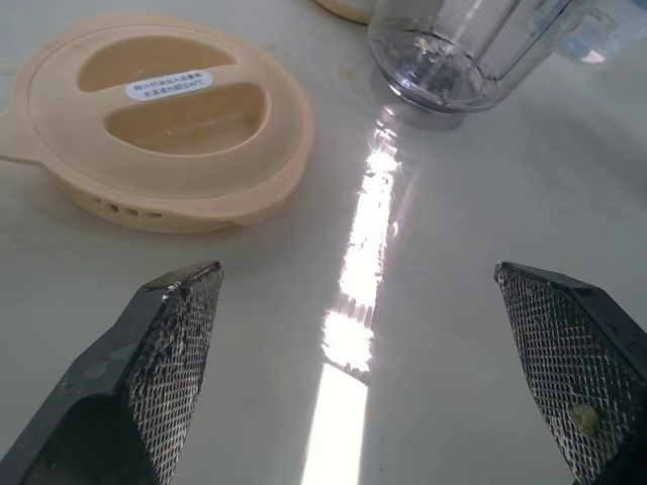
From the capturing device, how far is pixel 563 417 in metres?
0.074

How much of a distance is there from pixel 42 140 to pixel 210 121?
6.8 centimetres

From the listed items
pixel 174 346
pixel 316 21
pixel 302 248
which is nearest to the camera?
pixel 174 346

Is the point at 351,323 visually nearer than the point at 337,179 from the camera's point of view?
Yes

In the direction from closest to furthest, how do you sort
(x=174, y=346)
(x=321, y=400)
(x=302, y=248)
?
(x=174, y=346) → (x=321, y=400) → (x=302, y=248)

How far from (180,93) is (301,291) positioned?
0.337 ft

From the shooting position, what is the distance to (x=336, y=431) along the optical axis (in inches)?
5.64

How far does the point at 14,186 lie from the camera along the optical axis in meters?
0.161

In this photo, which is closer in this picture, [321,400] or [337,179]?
[321,400]

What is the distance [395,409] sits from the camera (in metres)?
0.153

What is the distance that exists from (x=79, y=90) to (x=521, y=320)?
182mm

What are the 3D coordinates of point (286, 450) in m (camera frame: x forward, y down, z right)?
(0.133, 0.070, -0.011)

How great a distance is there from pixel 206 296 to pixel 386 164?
0.566 ft

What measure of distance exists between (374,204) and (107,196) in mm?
128

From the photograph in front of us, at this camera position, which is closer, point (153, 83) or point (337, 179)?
point (153, 83)

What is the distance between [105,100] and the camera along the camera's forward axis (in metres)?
0.162

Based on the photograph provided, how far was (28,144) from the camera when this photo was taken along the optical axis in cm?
14.8

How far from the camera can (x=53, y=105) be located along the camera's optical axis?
0.514ft

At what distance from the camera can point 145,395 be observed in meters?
0.060

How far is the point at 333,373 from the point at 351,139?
0.472 ft

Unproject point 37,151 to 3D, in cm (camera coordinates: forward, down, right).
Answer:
(14.7, -3.5, -10.6)

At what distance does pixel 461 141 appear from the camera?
0.891ft

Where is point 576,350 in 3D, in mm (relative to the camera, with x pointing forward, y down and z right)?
(71, 19, 46)
